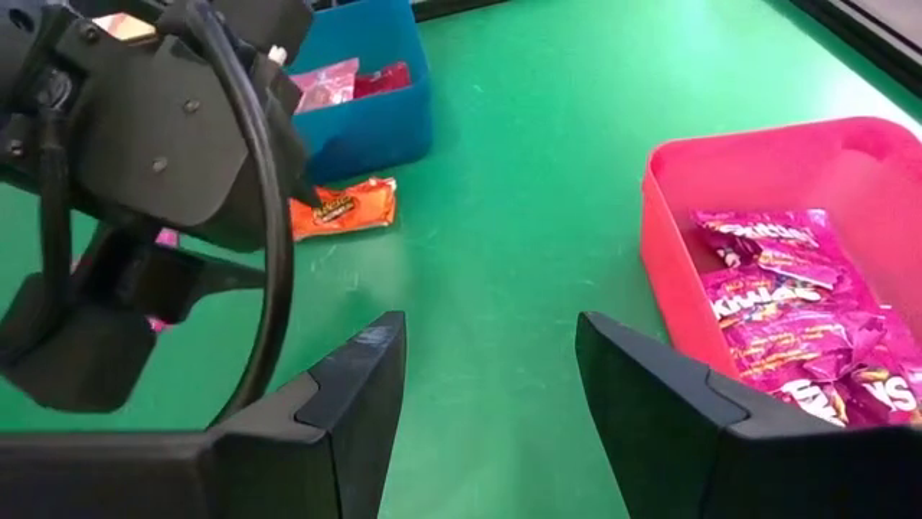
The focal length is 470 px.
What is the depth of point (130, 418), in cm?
25.8
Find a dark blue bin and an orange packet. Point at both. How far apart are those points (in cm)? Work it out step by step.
Dark blue bin: pixel (366, 134), depth ≈ 31.5 cm
Orange packet: pixel (360, 208), depth ≈ 30.5 cm
Difference across the image ≈ 5.1 cm
Depth difference = 31.5 − 30.5 = 1.0 cm
Distance = √(difference across the image² + depth difference²) = √(5.1² + 1.0²) = 5.2 cm
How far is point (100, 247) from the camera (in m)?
0.159
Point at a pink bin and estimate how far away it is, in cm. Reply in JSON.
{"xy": [840, 166], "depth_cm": 24.7}
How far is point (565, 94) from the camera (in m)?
0.370
